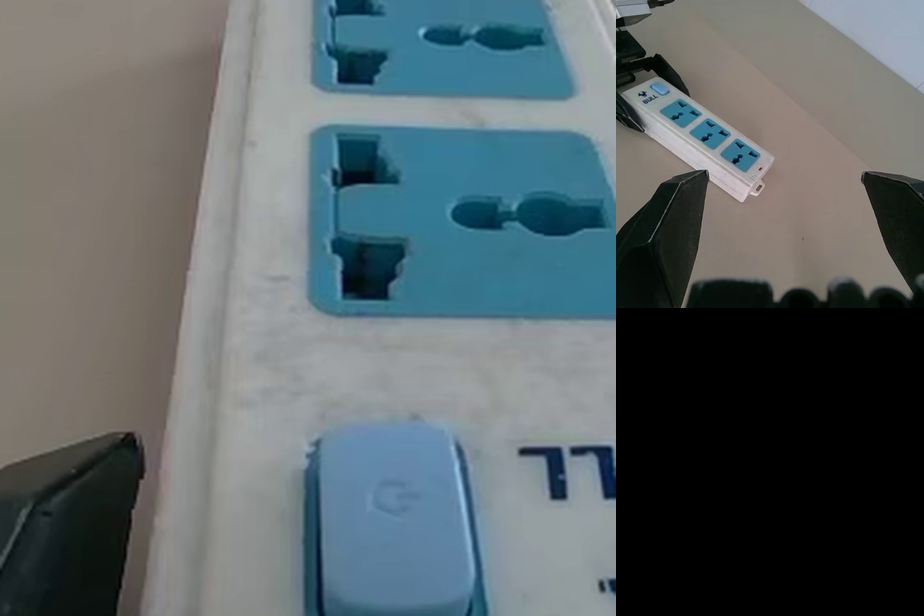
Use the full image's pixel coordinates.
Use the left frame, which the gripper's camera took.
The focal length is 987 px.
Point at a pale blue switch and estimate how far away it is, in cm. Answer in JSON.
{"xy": [391, 530], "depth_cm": 7.0}
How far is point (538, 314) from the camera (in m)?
0.090
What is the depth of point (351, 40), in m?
0.124
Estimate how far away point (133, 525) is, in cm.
10.1
